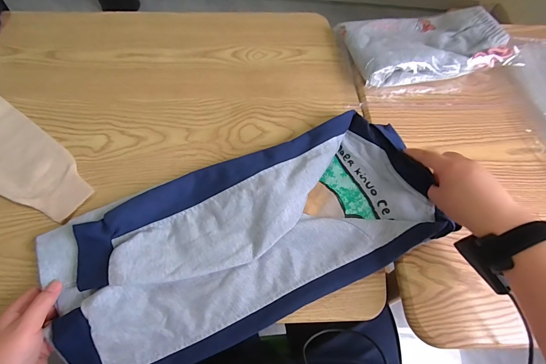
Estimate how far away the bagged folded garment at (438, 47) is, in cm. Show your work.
Edges: (350, 55), (510, 36)
Actual size ≈ 29.3 cm
Apparent size = sqrt((510 - 350)^2 + (55 - 36)^2) = 161 px
Focal length ≈ 280 px
Depth = focal length * actual size / apparent size = 280 * 29.3 / 161 = 51.0 cm
